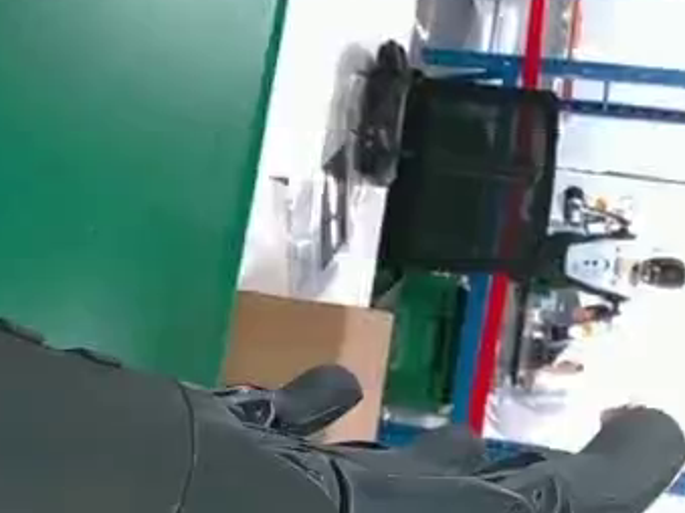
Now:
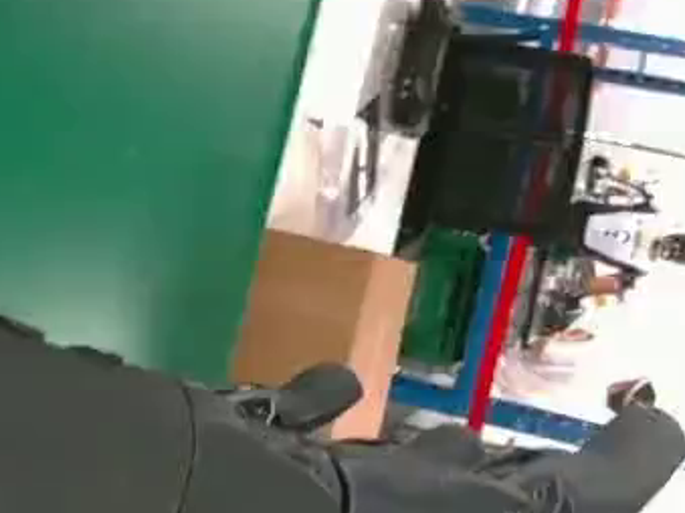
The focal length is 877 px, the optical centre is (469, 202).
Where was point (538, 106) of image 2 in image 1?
[506, 142]
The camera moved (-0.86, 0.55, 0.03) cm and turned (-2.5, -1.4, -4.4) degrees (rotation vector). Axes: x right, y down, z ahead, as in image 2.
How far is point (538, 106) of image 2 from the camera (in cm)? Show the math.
Match in image 1: (506, 142)
Lens distortion: small
With the camera's turn undone = (506, 142) rotated by (2.5, 1.4, 4.4) degrees = (534, 107)
Shift in x = 534 - 538 = -4 px, too small to triangulate
Estimated depth: about 203.7 cm
